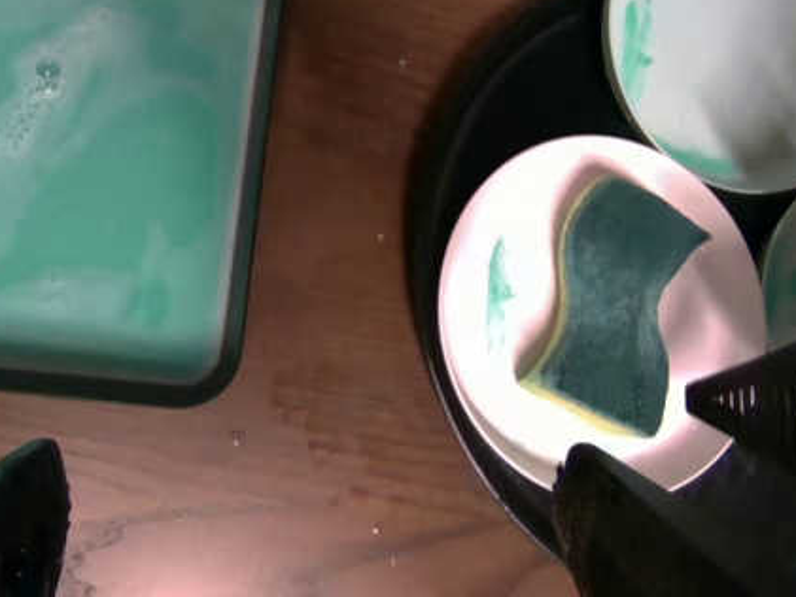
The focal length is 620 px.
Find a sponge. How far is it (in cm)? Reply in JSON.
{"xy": [630, 238], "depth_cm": 30.0}
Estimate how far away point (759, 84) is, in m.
0.350
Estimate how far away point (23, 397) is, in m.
0.280
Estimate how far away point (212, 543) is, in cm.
28.6
